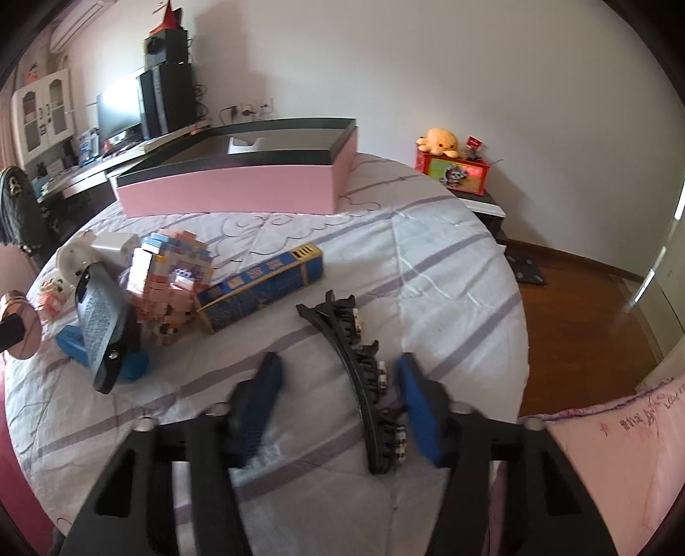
Is the blue carton's width under 1 cm? (Y/N)
N
